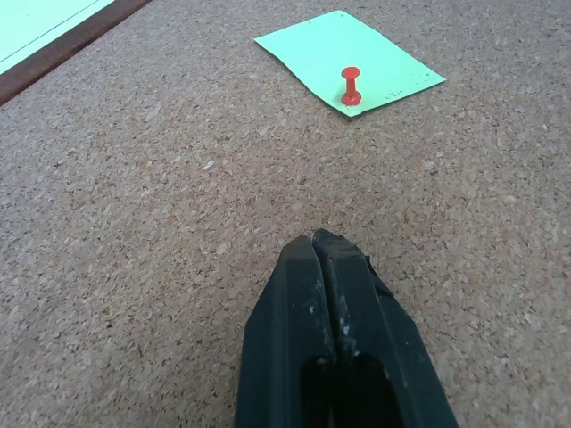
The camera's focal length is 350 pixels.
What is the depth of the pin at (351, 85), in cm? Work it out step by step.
Actual size: about 1.4 cm
Endpoints: (351, 67), (351, 105)
Apparent size = 105 - 67 = 38 px
Distance = focal length * actual size / apparent size = 350 * 1.4 / 38 = 12.9 cm
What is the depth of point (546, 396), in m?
0.080
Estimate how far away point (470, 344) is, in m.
0.087
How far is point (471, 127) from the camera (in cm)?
12.9
